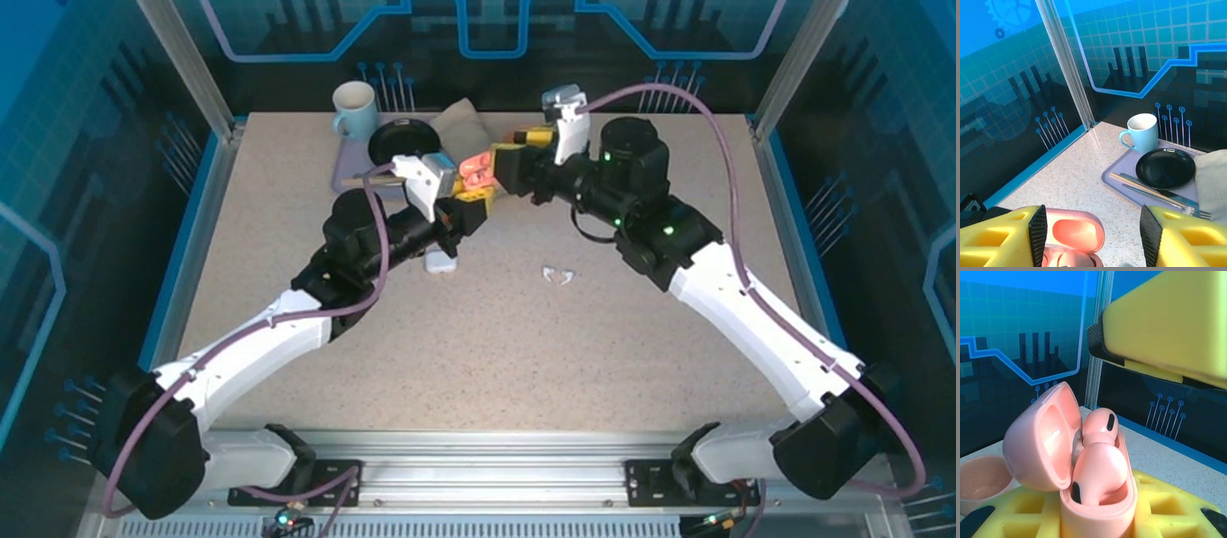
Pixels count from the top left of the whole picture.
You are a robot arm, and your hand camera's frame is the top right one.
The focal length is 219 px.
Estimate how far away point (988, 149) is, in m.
0.695
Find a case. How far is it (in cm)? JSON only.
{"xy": [1072, 236], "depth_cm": 11.9}
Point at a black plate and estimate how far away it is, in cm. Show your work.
Position in the image: (1165, 168)
Edge pixels: (1135, 169), (1195, 169)
Size in pixels = 1195 − 1135 = 60 px
Actual size ≈ 14.8 cm
Distance from the camera = focal length × actual size ÷ size in pixels = 219 × 14.8 ÷ 60 = 54.0 cm
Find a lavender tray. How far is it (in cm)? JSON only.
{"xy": [1118, 179], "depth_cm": 60.7}
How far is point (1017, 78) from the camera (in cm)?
70.3
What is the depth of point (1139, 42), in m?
0.556
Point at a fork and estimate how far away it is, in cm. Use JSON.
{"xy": [1156, 195], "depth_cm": 52.9}
